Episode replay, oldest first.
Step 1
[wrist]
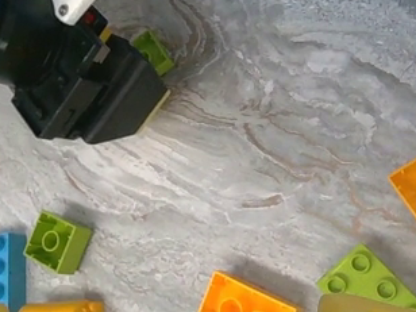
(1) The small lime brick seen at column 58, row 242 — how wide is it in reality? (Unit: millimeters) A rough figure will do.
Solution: 38 mm
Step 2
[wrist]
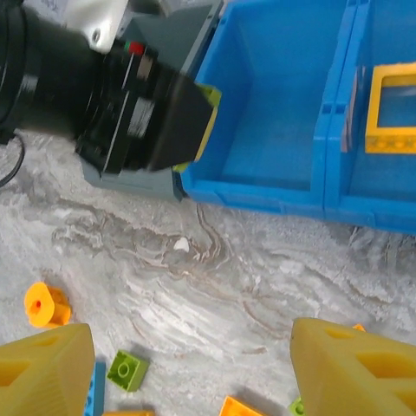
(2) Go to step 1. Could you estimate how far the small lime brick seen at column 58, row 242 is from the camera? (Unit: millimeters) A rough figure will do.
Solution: 337 mm
